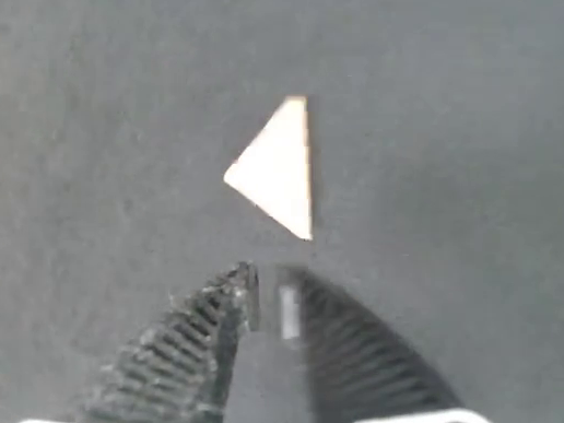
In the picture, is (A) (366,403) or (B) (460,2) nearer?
(A) (366,403)

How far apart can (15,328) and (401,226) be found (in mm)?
151

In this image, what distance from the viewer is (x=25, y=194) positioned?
0.560ft

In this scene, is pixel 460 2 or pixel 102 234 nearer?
pixel 460 2

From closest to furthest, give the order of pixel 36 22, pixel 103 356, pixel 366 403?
pixel 366 403
pixel 36 22
pixel 103 356

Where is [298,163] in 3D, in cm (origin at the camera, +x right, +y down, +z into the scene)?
(0.6, -1.7, 17.0)

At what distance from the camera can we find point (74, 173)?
0.552 feet

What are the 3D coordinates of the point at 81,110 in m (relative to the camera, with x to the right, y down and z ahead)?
(-0.064, -0.032, 0.160)

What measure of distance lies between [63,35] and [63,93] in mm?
18

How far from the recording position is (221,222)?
177mm

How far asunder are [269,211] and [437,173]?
0.199 feet

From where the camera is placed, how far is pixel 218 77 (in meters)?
0.158

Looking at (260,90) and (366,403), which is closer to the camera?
(366,403)

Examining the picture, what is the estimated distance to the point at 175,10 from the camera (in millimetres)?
150

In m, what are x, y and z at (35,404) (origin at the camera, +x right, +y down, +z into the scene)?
(-0.101, 0.080, 0.206)

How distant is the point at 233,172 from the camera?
17.0 cm

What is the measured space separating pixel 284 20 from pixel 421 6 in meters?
0.042

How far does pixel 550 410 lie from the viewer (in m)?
0.219

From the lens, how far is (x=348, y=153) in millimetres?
169

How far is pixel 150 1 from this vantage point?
5.87 inches

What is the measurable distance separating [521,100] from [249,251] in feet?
0.350

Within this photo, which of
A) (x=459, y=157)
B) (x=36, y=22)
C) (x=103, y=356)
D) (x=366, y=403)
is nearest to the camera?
(x=366, y=403)

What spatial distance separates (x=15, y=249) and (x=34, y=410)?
75 mm
